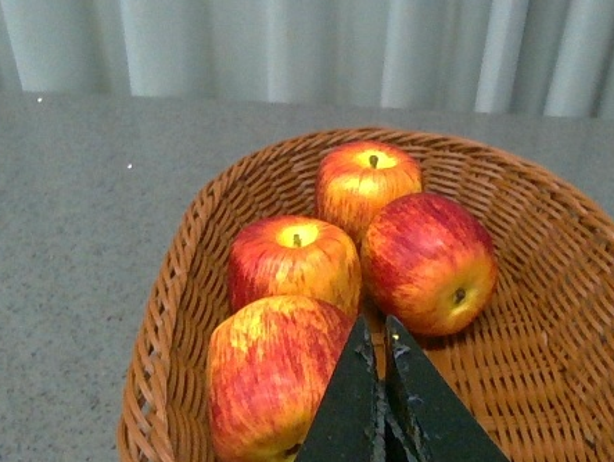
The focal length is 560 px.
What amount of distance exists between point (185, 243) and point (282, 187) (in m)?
0.107

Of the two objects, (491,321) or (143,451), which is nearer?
(143,451)

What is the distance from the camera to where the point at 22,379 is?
0.976 feet

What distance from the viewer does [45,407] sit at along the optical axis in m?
0.282

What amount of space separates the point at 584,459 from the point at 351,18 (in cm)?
52.2

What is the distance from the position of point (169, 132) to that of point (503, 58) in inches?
14.66

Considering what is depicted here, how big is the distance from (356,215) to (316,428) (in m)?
0.250

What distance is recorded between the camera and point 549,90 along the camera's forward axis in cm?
63.3

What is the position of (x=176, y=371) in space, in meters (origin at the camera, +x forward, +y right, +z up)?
(0.227, -0.053, -0.056)

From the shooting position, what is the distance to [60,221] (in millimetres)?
427

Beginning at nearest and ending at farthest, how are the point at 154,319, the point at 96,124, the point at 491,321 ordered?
the point at 154,319, the point at 491,321, the point at 96,124

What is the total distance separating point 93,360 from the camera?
0.308 meters

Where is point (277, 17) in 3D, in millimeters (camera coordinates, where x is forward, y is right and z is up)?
(595, -32, 234)

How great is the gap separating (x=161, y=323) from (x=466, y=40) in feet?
1.712

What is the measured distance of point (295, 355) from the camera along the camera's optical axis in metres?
0.202

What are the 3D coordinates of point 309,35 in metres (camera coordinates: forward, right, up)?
(0.624, 0.003, 0.224)

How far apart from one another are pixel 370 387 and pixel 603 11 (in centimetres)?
62.6

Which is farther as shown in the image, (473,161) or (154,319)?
(473,161)

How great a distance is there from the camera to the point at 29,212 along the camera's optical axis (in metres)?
0.437

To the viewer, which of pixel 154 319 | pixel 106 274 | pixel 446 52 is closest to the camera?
pixel 154 319

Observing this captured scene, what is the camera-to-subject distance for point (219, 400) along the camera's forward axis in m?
0.204

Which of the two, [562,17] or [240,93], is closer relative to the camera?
[562,17]

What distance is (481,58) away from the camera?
0.618 metres
